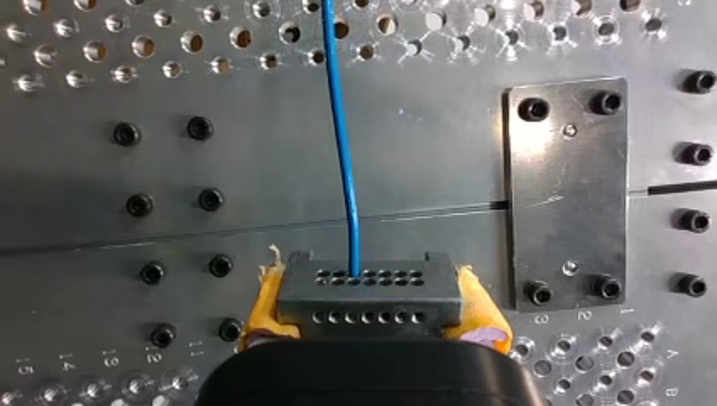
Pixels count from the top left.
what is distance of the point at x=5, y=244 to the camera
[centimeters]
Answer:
22.4cm
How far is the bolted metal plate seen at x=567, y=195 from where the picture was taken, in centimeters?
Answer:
22.2cm
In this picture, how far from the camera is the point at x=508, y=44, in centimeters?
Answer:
21.3cm
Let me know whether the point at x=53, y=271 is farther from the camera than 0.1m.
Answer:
yep
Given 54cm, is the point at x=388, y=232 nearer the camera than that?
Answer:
yep
